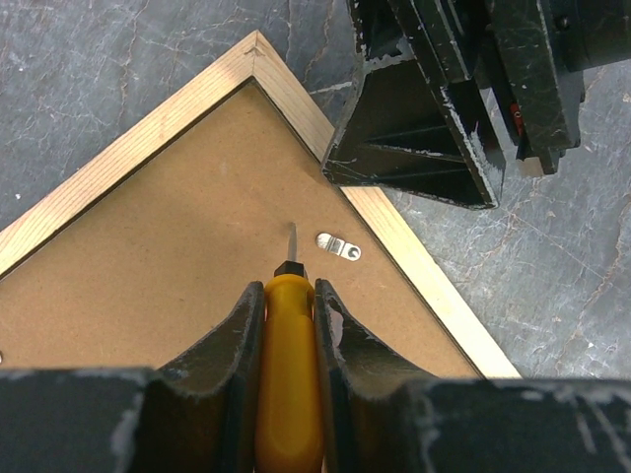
distance from camera to pixel (278, 339) in mm?
98 millimetres.
What depth would a depth sensor at the camera report for pixel (25, 244) in mm?
197 millimetres.
is pixel (2, 349) further away than 100 millimetres from cam
True or false?
True.
What distance is pixel (557, 236) from the camera at in mm?
234 millimetres.
Please compute the straight-line distance between pixel (595, 237) and pixel (377, 351). Answer in mm.
203 millimetres.
Which of pixel (183, 244) or pixel (377, 351) is the shorter distance from the camera?
Pixel (377, 351).
How much distance separates the camera from pixel (595, 237) in mm?
235 millimetres.
distance from pixel (183, 244) to pixel (2, 349) in mm?
106 millimetres.
